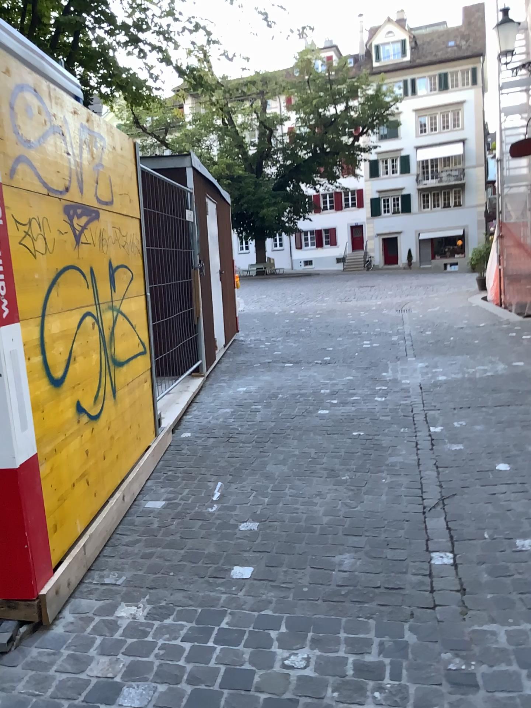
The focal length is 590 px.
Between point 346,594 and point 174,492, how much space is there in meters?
1.37

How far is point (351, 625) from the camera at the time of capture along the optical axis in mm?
2119

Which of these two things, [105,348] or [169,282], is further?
[169,282]

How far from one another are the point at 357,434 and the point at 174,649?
2449 mm

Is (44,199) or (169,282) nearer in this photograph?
(44,199)

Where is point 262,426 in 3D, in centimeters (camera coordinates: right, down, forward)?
(-1, 61, 450)

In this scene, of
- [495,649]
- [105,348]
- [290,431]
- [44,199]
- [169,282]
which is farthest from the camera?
[169,282]

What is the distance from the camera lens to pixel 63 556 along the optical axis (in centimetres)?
240

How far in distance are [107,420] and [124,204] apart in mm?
1313

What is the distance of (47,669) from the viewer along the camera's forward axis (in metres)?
1.91

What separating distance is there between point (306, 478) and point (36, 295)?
6.36 feet

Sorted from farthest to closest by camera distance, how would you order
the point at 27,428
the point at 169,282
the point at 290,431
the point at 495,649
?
1. the point at 169,282
2. the point at 290,431
3. the point at 27,428
4. the point at 495,649

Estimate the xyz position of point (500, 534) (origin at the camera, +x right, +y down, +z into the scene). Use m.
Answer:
(1.09, 0.86, 2.70)

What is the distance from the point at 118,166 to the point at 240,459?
1.98 metres

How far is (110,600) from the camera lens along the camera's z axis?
7.72 feet

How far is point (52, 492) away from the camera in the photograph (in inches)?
94.0

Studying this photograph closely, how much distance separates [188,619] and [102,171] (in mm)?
2286

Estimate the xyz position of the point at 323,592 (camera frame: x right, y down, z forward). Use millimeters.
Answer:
(241, 997, 2383)

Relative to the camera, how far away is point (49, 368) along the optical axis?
7.89 ft

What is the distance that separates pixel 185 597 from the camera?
236 centimetres

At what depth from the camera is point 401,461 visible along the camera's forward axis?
370cm

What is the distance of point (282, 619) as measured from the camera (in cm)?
218

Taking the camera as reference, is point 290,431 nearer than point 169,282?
Yes
